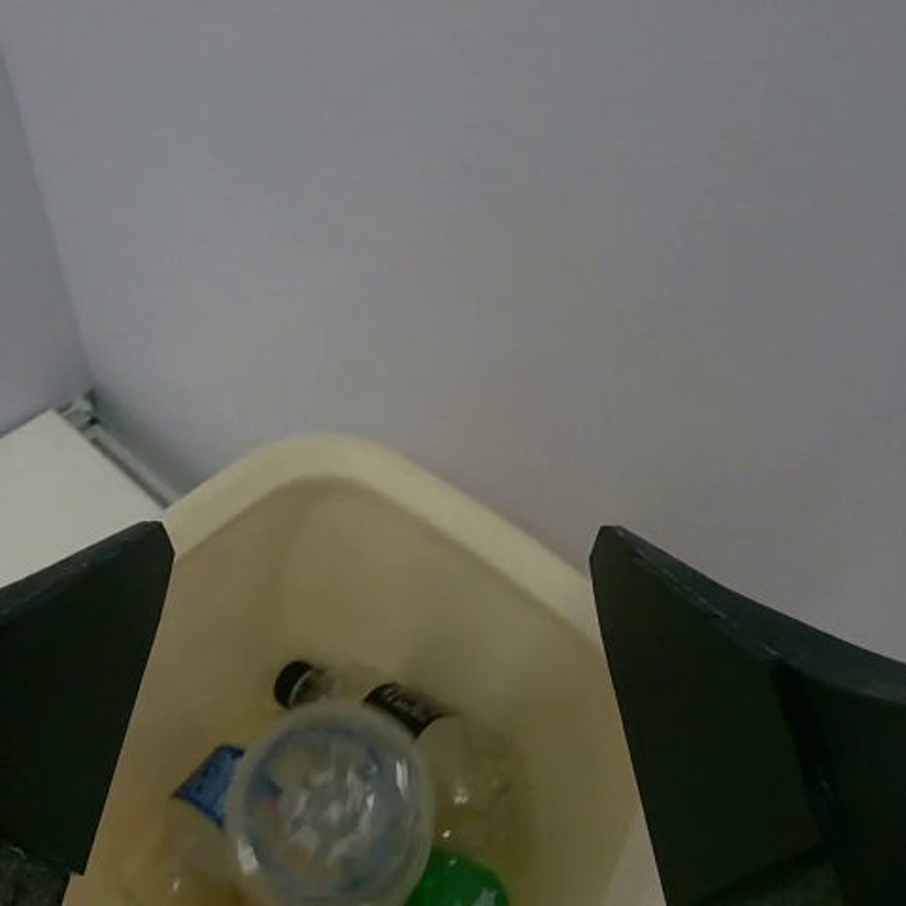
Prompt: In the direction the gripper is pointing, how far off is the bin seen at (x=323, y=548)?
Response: approx. 4.1 in

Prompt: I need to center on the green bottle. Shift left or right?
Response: right

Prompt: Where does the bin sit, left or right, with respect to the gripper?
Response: left

